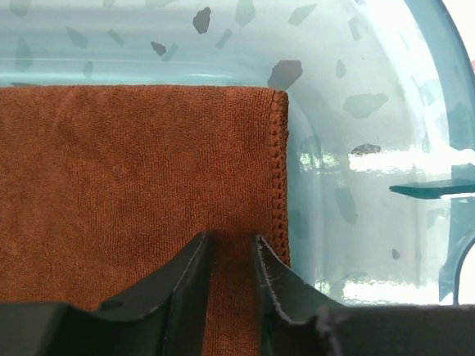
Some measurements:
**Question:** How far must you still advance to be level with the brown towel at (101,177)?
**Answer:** Roughly 26 mm

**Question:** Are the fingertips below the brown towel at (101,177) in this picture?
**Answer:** Yes

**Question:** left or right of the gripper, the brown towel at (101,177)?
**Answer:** Left

